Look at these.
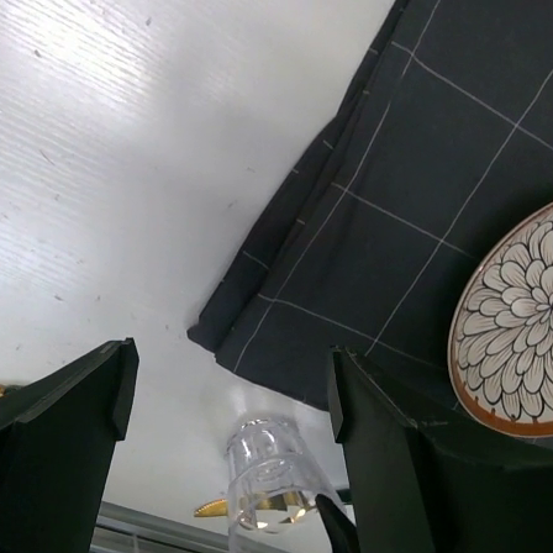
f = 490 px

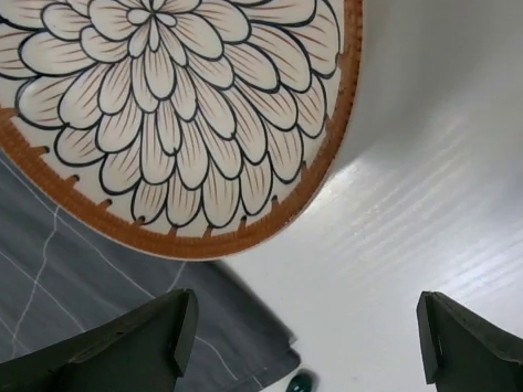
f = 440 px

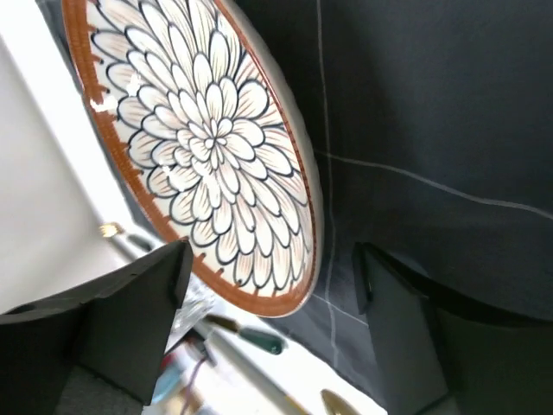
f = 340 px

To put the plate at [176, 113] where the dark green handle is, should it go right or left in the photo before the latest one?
right

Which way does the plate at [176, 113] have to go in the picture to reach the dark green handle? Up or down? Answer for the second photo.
down

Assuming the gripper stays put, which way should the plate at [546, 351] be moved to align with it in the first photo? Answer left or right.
left

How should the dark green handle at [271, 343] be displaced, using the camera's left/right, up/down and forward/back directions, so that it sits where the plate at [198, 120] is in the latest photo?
left by 1.5 in, up by 7.0 in, back by 4.5 in

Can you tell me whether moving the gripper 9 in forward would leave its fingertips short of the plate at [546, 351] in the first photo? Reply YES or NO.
NO

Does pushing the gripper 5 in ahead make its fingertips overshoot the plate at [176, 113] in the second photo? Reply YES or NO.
YES

